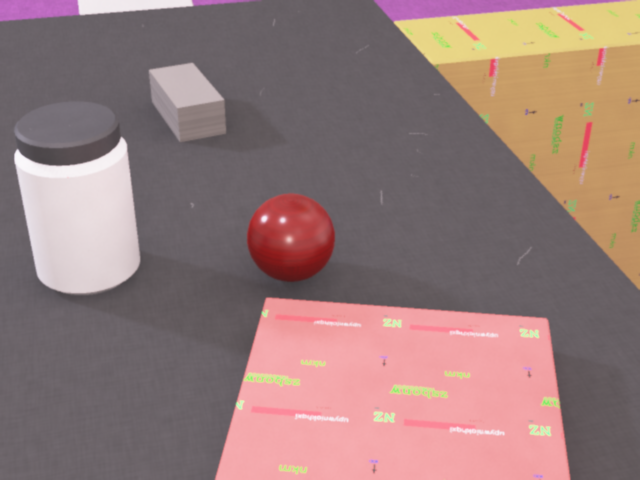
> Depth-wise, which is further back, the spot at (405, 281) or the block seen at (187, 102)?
Between the spot at (405, 281) and the block seen at (187, 102), the more distant from the lens is the block seen at (187, 102).
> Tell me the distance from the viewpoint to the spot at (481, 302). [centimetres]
From where the picture was taken, the spot at (481, 302) is about 59 centimeters away.
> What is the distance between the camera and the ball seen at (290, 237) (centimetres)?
The depth of the ball seen at (290, 237) is 58 centimeters.
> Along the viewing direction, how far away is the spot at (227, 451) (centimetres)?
The distance between the lens and the spot at (227, 451) is 46 centimeters.
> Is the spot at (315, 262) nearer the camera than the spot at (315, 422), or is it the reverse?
Between the spot at (315, 262) and the spot at (315, 422), the one more in the foreground is the spot at (315, 422).
